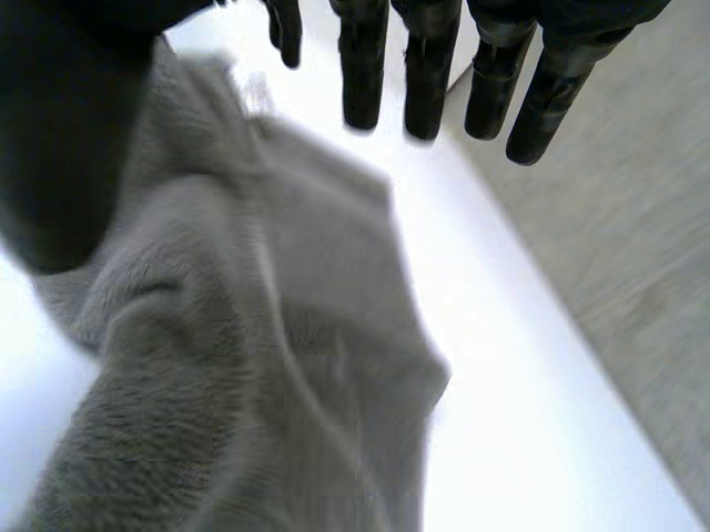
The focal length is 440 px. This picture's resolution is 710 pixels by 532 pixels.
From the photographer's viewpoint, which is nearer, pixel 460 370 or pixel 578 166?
pixel 460 370

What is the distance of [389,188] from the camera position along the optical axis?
0.556 meters

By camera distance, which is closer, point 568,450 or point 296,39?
point 296,39

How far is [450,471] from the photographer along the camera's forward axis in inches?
12.29

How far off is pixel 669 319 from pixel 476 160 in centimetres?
44.7

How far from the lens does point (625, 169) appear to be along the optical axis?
659 millimetres

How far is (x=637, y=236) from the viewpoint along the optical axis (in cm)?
62.8

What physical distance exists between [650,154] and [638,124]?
0.054 meters

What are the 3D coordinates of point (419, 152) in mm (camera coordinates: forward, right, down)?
(736, 116, -185)

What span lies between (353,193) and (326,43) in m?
0.403

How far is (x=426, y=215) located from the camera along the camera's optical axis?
0.581 m

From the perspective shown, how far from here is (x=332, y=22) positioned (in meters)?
0.782

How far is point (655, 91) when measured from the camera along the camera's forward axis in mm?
646

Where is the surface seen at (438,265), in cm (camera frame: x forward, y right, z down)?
(50.5, 10.1, 0.4)

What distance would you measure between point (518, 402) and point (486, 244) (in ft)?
0.915

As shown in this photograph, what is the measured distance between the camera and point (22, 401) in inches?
7.13

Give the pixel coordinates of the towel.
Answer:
[244, 366]
